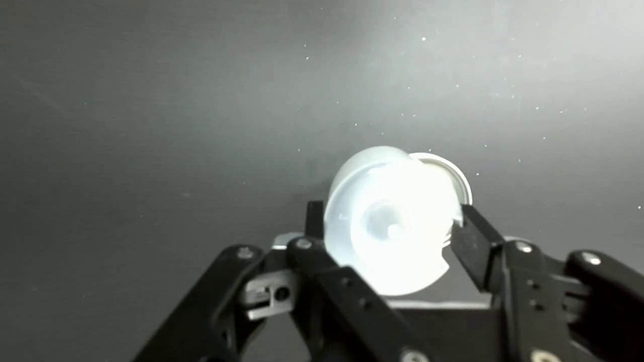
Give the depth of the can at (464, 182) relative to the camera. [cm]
38.8 centimetres

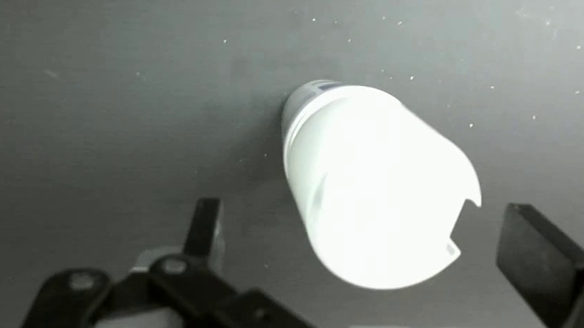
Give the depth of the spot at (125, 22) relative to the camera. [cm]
36.6 centimetres

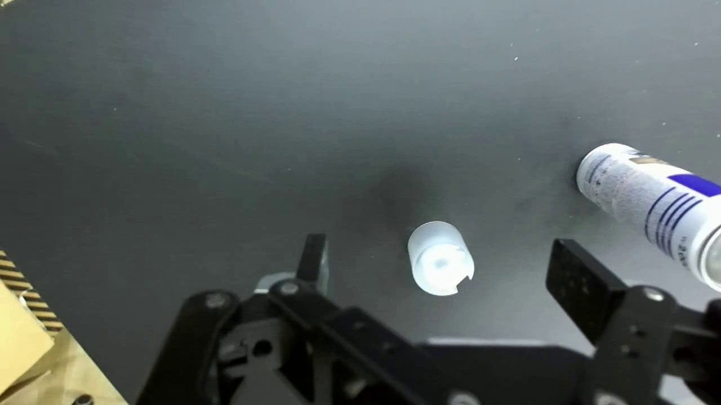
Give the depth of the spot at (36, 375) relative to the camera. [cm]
149.4 centimetres

